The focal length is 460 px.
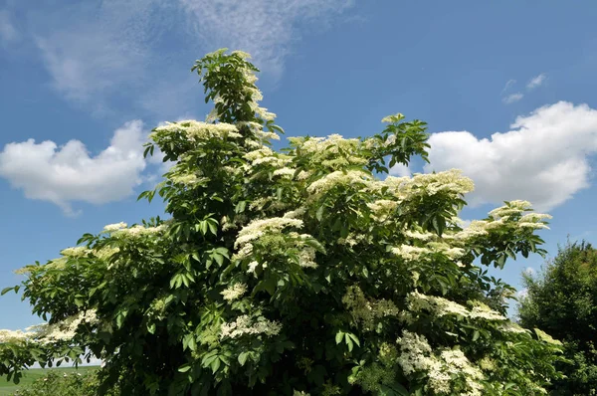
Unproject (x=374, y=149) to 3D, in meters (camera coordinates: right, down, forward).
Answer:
(0.77, -0.49, 4.61)

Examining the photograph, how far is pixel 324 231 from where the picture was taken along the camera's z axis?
3553mm

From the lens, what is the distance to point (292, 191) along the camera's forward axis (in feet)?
12.8

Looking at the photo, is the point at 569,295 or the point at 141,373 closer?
the point at 141,373

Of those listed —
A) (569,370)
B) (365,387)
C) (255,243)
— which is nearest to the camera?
(255,243)

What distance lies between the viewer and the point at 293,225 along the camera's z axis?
3.38 meters

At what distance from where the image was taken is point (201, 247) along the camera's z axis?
4078 mm

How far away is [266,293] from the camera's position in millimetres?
4035

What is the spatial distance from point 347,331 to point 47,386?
6.51 metres

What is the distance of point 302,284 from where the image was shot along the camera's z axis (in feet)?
10.3

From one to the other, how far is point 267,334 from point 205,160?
176cm

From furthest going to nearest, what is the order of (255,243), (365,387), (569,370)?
(569,370)
(365,387)
(255,243)

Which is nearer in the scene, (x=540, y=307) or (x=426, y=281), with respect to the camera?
(x=426, y=281)

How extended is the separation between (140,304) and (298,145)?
2.01m

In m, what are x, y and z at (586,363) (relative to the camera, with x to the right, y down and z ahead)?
(5.97, 3.43, 9.45)

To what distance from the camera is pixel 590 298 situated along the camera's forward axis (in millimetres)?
9516

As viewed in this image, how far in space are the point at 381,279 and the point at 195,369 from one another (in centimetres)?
168

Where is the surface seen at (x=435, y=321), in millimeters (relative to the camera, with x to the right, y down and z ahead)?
(1162, 1052, 3869)

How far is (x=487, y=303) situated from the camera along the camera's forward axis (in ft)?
15.5

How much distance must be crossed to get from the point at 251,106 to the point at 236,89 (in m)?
0.29

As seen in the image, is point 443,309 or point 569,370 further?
point 569,370

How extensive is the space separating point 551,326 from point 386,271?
319 inches

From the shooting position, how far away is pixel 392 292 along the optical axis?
4.08 m
